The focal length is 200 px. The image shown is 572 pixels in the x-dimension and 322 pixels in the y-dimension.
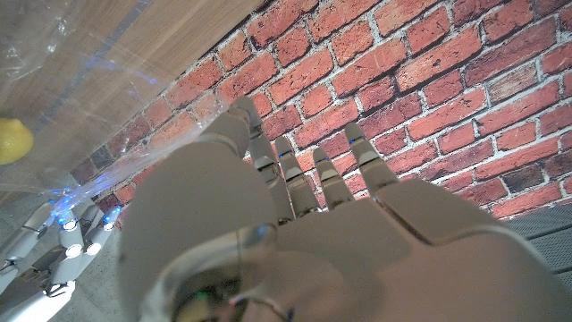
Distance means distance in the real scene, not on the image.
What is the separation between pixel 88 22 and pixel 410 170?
0.740 metres

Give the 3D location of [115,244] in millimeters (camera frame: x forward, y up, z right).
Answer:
(854, -310, -714)

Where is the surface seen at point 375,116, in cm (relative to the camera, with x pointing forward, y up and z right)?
(54.8, 12.5, 25.9)

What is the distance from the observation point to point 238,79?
548mm

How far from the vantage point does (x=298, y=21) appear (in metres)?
0.487

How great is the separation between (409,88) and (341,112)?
17.5 cm

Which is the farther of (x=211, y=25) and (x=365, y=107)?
(x=365, y=107)

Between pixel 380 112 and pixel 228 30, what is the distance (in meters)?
0.443

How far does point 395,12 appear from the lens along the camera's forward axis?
18.16 inches

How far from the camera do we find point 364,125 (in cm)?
55.9

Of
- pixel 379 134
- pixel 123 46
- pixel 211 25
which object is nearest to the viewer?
pixel 123 46

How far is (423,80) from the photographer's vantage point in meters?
0.504

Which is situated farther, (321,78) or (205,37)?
(321,78)

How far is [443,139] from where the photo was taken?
55.3 centimetres

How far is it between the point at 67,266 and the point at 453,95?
81.4cm

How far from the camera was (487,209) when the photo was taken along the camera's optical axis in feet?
1.998

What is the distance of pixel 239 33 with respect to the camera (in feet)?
1.674

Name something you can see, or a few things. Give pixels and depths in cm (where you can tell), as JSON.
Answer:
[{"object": "wrap", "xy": [63, 55], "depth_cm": 26.3}, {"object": "lemon", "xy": [14, 141]}]
